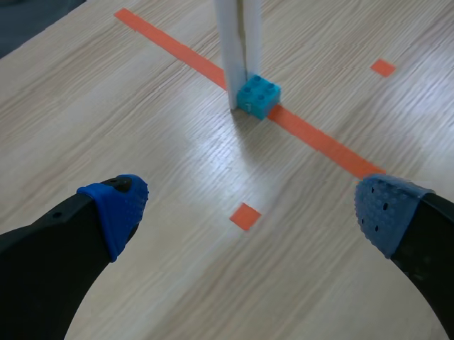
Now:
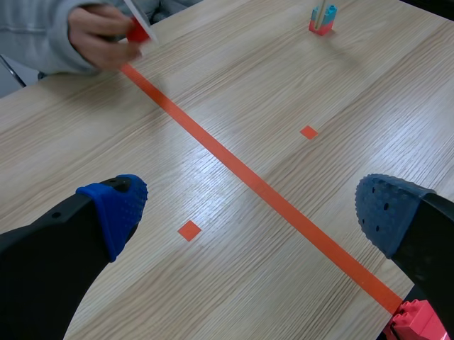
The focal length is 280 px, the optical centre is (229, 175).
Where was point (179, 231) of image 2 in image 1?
[231, 218]
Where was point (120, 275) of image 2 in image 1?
[163, 285]
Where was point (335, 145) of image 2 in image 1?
[424, 81]
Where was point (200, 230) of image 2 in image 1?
[259, 215]
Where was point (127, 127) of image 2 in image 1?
[140, 90]
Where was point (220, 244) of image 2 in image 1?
[291, 231]
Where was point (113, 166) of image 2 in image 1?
[130, 142]
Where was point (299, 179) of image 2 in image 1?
[381, 132]
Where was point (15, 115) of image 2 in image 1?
out of view
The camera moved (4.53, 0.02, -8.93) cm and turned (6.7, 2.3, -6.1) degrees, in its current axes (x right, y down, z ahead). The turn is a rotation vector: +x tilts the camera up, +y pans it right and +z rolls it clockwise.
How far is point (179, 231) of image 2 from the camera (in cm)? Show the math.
Match in image 1: (231, 218)
Lens distortion: small
With the camera's turn undone = (231, 218) rotated by (-6.7, -2.3, 6.1) degrees = (213, 252)
Disparity in x = 213 - 179 = 34 px
Pixels from centre = 213 - 229 = -16 px
Depth = (focal length * move right - pixels from centre * move ahead) / disparity = (280 * 4.53 - (-16) * (-8.93)) / 34 = (1268.4 - 142.88) / 34 = 1125.52 / 34 = 33.1 cm
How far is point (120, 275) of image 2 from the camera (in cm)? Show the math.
Match in image 1: (163, 285)
Lens distortion: small
With the camera's turn undone = (163, 285) rotated by (-6.7, -2.3, 6.1) degrees = (133, 317)
Disparity in y = 317 - 275 = 42 px
Pixels from centre = 317 - 175 = 142 px
Depth = (focal length * move down - pixels from centre * move ahead) / disparity = (280 * 0.02 - 142 * (-8.93)) / 42 = (5.6 - (-1268.06)) / 42 = 1273.66 / 42 = 30.3 cm
